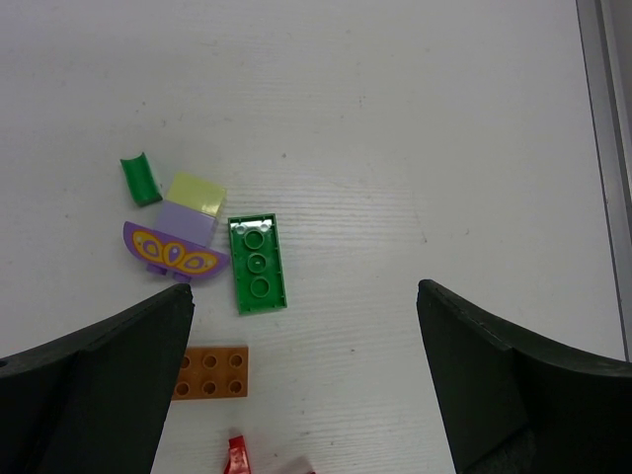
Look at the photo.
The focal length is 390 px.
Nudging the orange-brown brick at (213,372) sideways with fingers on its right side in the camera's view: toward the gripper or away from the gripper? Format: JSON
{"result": "away from the gripper"}
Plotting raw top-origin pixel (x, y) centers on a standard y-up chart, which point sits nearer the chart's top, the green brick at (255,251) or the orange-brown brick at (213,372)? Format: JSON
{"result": "the orange-brown brick"}
